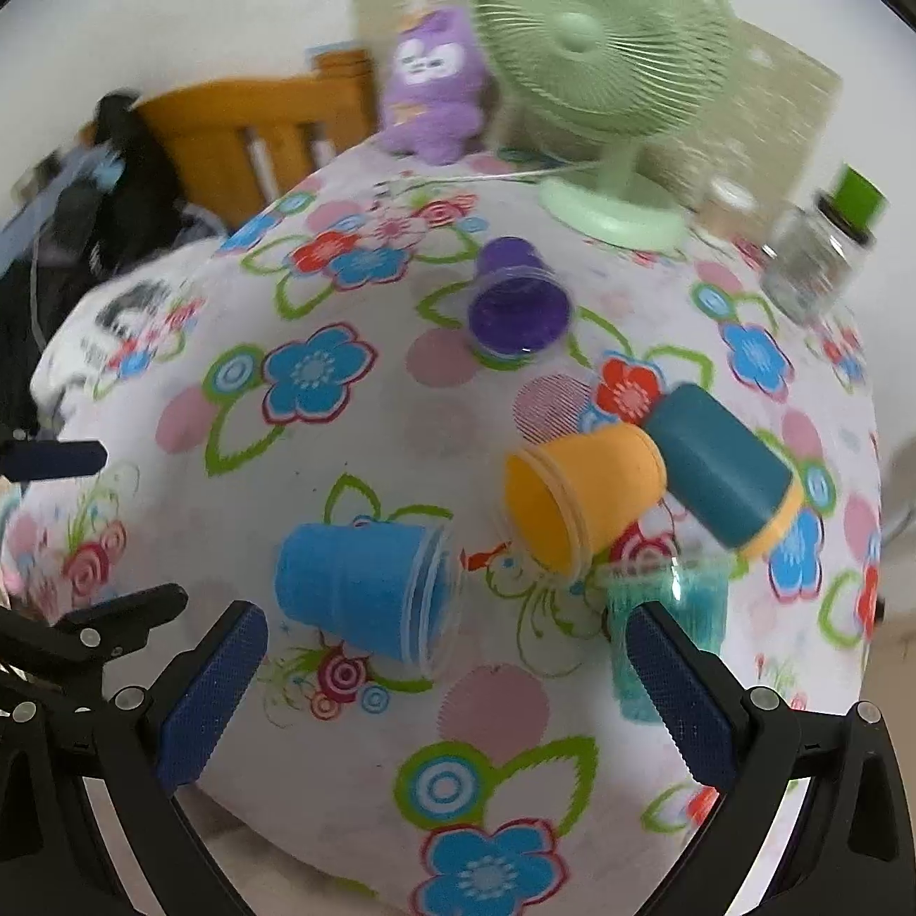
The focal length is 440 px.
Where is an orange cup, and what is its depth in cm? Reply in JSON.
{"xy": [583, 494], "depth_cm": 18.3}
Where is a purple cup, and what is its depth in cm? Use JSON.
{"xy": [516, 304], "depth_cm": 28.1}
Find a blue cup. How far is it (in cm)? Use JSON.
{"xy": [365, 585], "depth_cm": 17.4}
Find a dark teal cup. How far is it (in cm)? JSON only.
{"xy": [724, 473], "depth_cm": 20.9}
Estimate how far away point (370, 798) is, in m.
0.189
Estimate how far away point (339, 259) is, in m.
0.350
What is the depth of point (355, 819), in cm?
18.3
